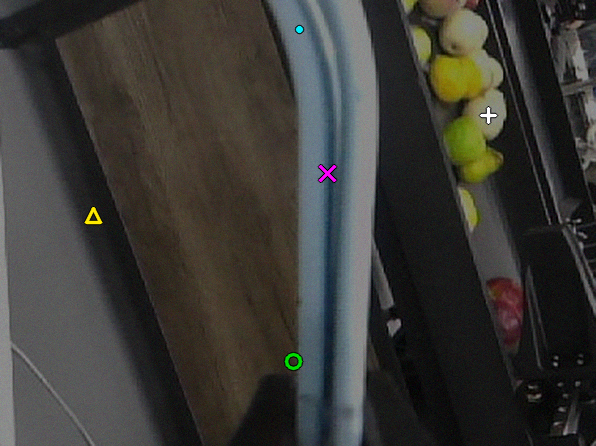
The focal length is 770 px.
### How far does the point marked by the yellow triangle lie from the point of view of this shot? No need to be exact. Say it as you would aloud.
five feet

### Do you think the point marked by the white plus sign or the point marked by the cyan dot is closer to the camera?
the point marked by the cyan dot

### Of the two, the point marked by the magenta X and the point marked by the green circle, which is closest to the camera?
the point marked by the magenta X

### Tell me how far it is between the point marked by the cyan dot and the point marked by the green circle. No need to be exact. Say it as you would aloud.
four feet

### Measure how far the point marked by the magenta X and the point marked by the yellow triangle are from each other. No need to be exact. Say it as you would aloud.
five feet

